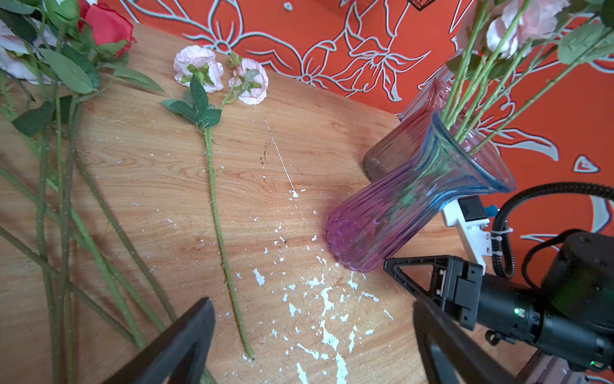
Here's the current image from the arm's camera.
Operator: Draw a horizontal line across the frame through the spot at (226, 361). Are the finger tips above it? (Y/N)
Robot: Y
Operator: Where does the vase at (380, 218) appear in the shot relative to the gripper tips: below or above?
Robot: above
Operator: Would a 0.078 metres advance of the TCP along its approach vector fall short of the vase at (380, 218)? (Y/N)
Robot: Y
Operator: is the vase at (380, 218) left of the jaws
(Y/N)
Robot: N
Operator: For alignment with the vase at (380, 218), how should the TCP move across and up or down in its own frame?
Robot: right: 0.086 metres, down: 0.064 metres
